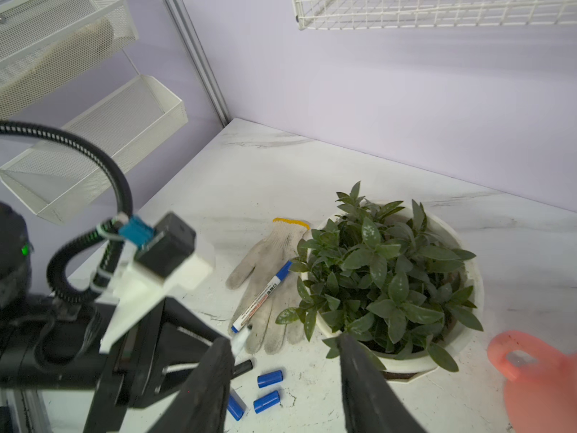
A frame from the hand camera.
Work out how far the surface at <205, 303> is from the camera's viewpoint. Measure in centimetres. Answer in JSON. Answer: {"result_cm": 43.5}
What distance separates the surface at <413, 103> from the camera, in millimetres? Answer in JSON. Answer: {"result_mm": 403}
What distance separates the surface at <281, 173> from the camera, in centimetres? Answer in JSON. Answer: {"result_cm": 57.1}
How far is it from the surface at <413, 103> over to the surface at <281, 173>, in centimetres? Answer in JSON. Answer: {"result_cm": 29.1}
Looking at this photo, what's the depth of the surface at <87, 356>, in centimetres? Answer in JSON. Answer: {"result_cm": 16.6}
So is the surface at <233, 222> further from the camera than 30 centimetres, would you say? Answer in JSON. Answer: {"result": true}
